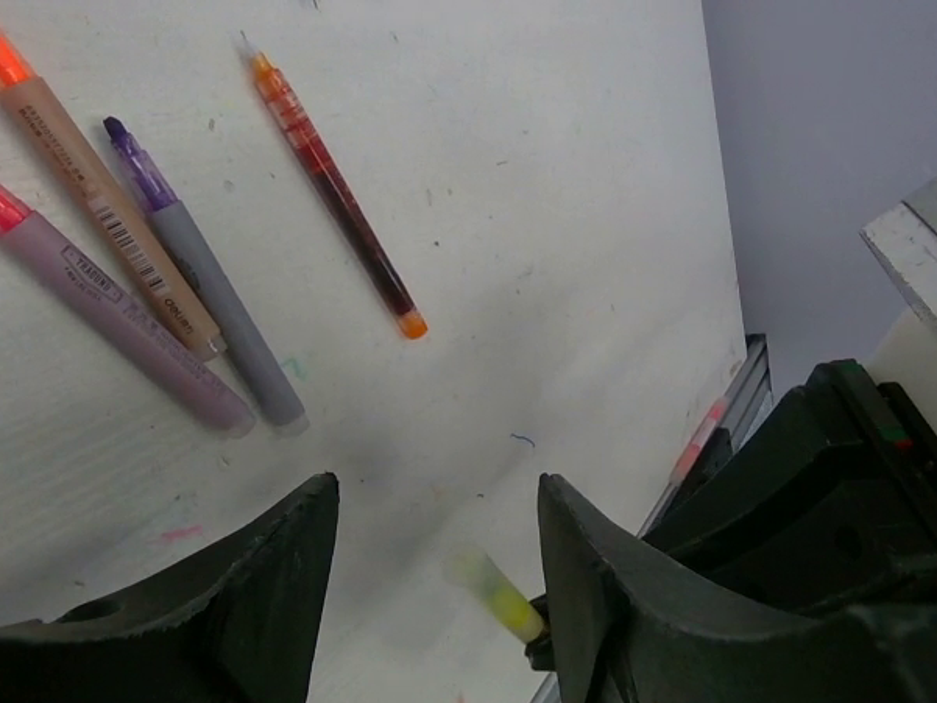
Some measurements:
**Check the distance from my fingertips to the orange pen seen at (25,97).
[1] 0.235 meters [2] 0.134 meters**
2

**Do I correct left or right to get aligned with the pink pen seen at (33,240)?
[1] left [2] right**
1

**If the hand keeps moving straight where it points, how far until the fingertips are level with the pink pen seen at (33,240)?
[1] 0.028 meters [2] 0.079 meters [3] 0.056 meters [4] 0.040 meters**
4

